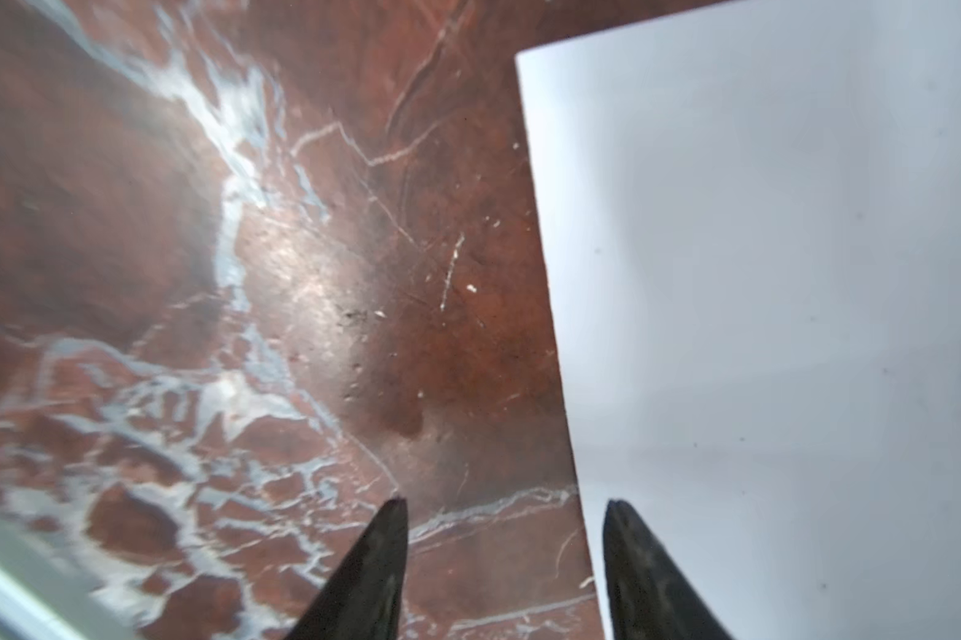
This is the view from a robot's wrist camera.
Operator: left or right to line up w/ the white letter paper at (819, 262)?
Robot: right
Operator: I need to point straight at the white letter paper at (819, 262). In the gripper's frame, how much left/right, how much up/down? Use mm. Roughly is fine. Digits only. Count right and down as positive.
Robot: [85, -42]
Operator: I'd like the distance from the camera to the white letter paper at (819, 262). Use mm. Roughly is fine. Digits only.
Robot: 113
